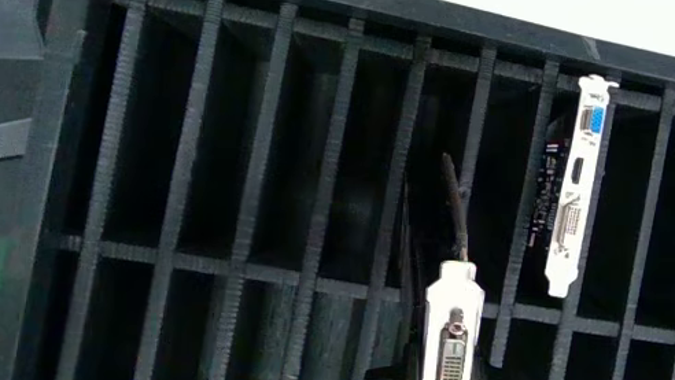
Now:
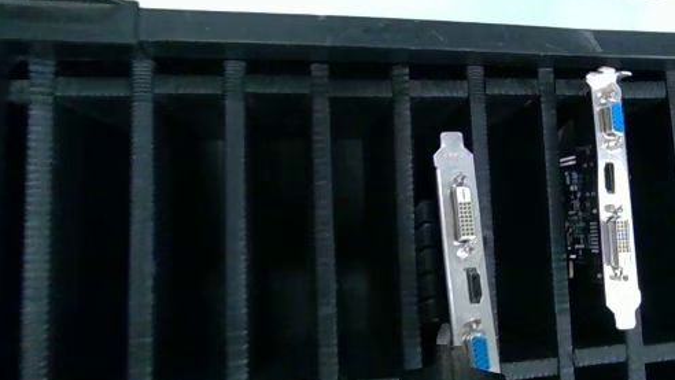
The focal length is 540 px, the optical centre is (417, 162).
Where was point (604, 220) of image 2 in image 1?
[562, 203]
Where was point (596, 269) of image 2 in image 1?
[546, 242]
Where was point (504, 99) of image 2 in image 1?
[509, 81]
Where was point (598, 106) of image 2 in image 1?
[584, 107]
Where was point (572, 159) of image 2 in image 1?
[555, 147]
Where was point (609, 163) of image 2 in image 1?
[580, 158]
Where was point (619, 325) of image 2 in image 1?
[551, 293]
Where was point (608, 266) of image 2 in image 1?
[555, 243]
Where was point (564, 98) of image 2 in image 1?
[563, 91]
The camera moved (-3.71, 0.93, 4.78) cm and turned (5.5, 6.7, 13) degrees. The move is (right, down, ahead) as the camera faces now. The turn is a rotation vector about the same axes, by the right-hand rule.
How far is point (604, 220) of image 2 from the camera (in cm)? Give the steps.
Same point in image 1: (562, 203)
Lens distortion: small
Corrected for the turn = (562, 203) rotated by (-5.5, -6.7, -13) degrees = (509, 227)
Parallax in x = 509 - 604 = -95 px
Pixels from centre = 509 - 417 = 92 px
Depth = (focal length * move right - pixels from centre * move ahead) / parallax = (540 * (-3.71) - 92 * 4.78) / (-95) = (-2003.4 - 439.76) / (-95) = -2443.16 / (-95) = 25.7 cm
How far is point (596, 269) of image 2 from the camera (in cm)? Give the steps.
Same point in image 1: (546, 242)
Lens distortion: small
Corrected for the turn = (546, 242) rotated by (-5.5, -6.7, -13) degrees = (503, 269)
Parallax in x = 503 - 596 = -93 px
Pixels from centre = 503 - 417 = 86 px
Depth = (focal length * move right - pixels from centre * move ahead) / parallax = (540 * (-3.71) - 86 * 4.78) / (-93) = (-2003.4 - 411.08) / (-93) = -2414.48 / (-93) = 26.0 cm
